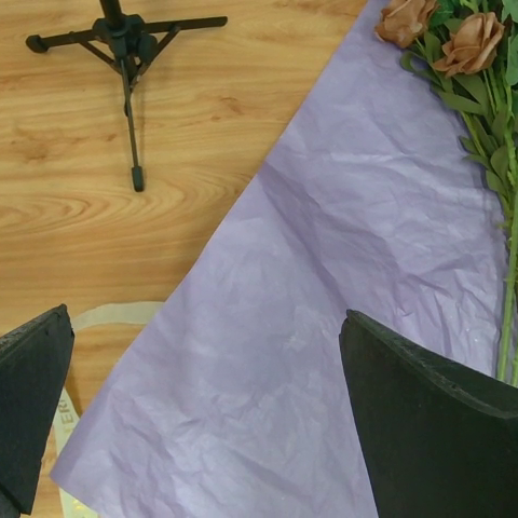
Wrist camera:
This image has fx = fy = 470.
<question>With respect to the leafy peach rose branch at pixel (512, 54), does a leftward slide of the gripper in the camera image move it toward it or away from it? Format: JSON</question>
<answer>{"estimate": "away from it"}</answer>
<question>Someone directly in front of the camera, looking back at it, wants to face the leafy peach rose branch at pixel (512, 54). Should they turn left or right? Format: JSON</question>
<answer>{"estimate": "left"}</answer>
